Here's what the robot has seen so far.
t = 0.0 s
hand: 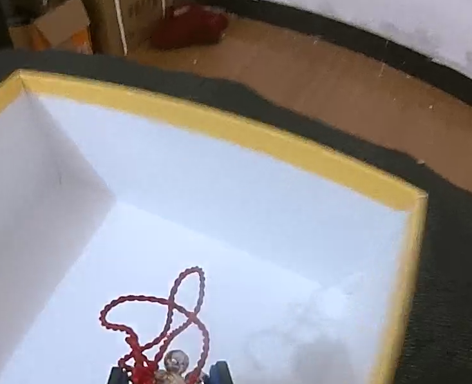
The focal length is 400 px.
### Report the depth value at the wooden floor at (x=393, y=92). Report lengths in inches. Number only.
50.3

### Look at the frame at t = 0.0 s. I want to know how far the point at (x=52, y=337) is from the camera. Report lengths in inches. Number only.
8.4

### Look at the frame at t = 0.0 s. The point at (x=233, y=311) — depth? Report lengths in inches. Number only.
9.3

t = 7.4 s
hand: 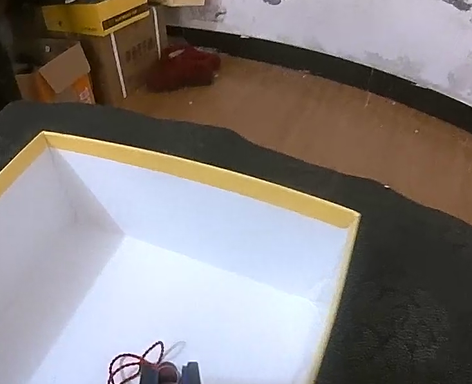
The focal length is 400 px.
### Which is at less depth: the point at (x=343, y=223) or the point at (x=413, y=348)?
point at (x=343, y=223)

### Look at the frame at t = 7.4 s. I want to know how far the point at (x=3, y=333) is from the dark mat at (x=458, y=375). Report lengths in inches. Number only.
15.0

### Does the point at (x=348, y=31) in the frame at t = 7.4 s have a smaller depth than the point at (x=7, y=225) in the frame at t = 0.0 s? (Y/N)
N

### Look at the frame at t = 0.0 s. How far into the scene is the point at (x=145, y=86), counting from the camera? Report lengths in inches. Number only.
15.7

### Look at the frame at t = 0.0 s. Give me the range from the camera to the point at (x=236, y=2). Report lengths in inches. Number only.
58.5

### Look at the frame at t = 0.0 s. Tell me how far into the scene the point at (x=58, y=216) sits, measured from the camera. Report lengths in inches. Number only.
10.7

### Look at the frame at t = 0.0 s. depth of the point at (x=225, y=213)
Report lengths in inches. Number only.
9.5

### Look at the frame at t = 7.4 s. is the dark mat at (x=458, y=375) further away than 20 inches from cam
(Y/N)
N

